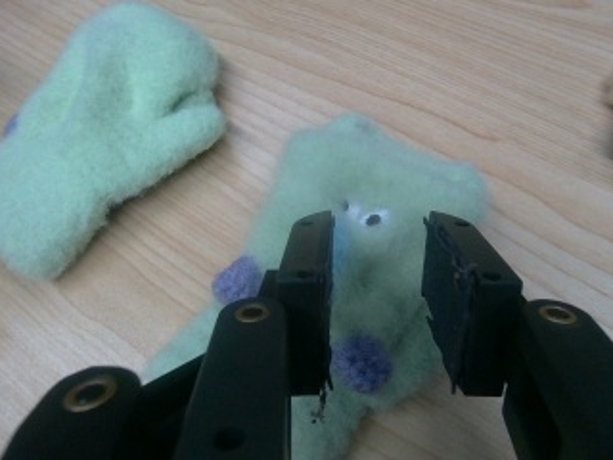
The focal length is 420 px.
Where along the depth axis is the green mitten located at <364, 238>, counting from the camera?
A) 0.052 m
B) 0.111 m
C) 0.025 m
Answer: B
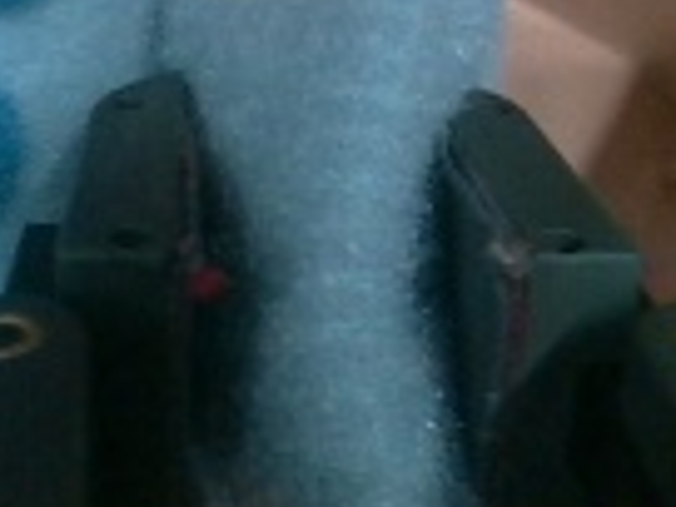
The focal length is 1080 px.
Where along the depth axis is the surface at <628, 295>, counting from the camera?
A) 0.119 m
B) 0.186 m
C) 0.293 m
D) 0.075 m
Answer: D
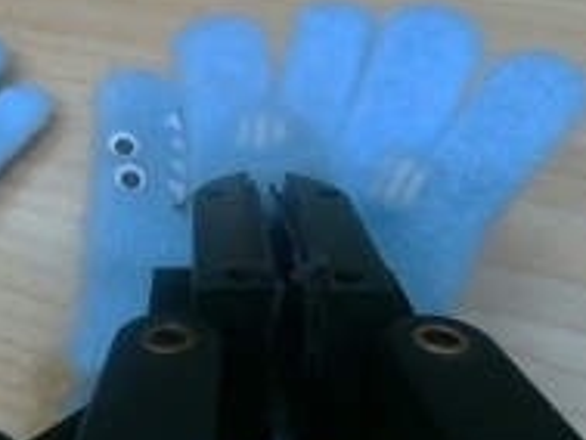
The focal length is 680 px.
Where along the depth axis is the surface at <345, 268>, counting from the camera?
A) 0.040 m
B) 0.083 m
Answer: B
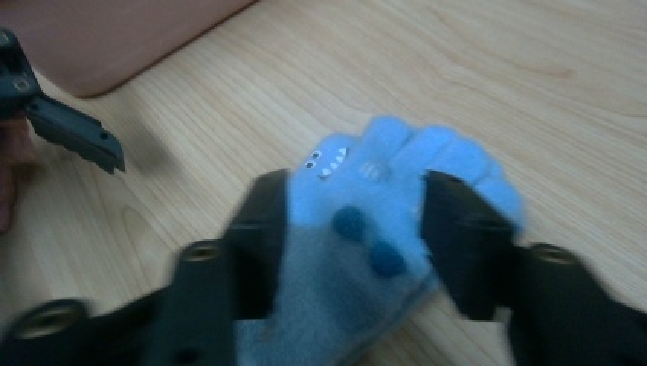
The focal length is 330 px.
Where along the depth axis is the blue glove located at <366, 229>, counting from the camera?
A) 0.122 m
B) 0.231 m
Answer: A
